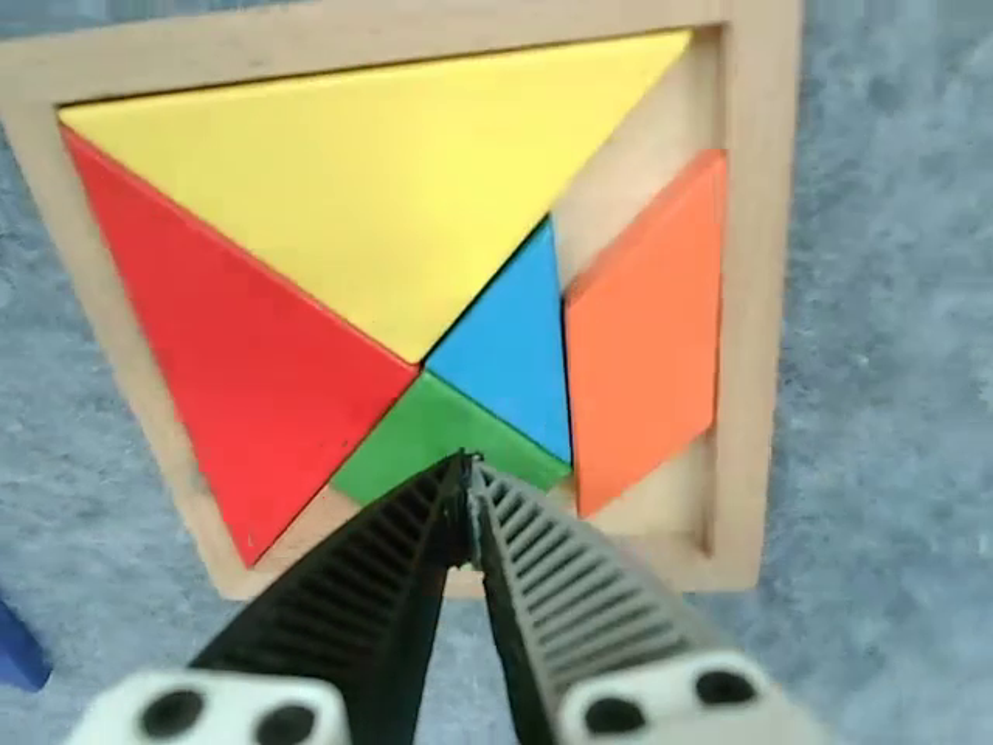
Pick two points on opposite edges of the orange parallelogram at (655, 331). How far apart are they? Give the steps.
Actual span ≈ 2.6 cm
Endpoints: (565, 328), (718, 334)
Apparent span = √((718 − 565)² + (334 − 328)²) = 153 px
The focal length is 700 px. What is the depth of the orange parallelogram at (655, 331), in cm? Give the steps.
Depth = focal length × actual span / apparent span = 700 × 2.6 / 153 = 11.9 cm
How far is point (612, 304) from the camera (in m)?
0.12
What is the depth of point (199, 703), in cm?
7.3
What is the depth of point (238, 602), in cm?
17.7
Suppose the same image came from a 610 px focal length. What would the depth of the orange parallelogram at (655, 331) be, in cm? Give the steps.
Depth = focal length × actual span / apparent span = 610 × 2.6 / 153 = 10.4 cm
